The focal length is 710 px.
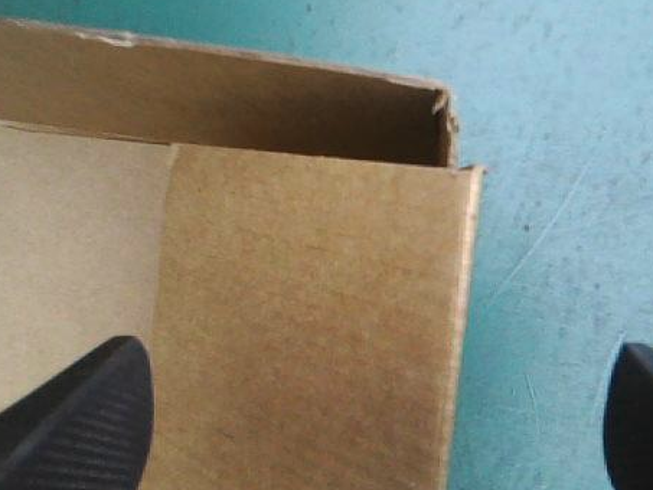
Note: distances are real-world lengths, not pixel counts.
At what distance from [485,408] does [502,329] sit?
28mm

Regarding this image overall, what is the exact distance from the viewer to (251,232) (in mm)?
173

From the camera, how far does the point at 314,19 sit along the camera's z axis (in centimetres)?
25.9

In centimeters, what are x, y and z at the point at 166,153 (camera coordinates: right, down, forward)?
(-5.9, -3.4, 26.6)

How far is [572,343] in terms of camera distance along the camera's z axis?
0.25 m

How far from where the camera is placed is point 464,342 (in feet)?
0.83

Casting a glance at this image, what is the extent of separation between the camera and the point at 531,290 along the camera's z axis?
25.0 centimetres

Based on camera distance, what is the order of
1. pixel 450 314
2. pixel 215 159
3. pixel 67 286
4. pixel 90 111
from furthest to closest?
1. pixel 67 286
2. pixel 90 111
3. pixel 215 159
4. pixel 450 314

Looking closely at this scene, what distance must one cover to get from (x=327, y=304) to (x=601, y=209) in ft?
0.44

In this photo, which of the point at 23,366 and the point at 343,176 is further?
the point at 23,366

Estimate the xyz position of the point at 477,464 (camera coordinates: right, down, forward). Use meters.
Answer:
(0.053, 0.077, 0.253)

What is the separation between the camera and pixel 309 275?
0.527 ft

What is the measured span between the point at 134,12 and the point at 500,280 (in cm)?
16.7

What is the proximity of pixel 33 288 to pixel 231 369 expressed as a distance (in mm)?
127

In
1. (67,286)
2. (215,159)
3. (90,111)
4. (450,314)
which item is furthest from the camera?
(67,286)

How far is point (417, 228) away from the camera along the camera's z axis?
0.457ft

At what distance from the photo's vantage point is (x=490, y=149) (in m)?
0.25

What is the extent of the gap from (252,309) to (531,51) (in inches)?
5.73

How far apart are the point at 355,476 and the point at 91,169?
0.550 feet

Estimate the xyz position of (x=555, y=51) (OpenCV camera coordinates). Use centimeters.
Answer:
(8.2, -6.9, 24.8)

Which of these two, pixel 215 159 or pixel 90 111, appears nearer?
pixel 215 159

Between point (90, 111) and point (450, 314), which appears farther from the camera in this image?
point (90, 111)

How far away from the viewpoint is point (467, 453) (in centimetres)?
25.4
